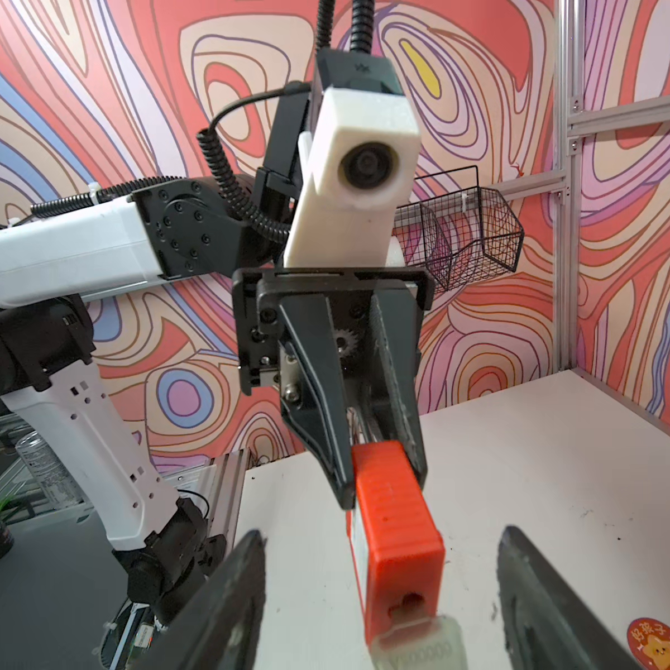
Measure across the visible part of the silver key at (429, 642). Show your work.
True size ~ 2.4 cm
Endpoints: (373, 642), (463, 642)
Apparent size = 463 - 373 = 90 px
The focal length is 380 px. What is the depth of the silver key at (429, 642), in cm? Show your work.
Depth = focal length * true size / apparent size = 380 * 2.4 / 90 = 10.1 cm
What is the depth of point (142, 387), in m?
0.71
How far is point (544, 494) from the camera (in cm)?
54.9
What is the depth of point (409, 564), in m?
0.10
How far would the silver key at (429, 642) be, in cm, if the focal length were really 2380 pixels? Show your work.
Depth = focal length * true size / apparent size = 2380 * 2.4 / 90 = 63.5 cm
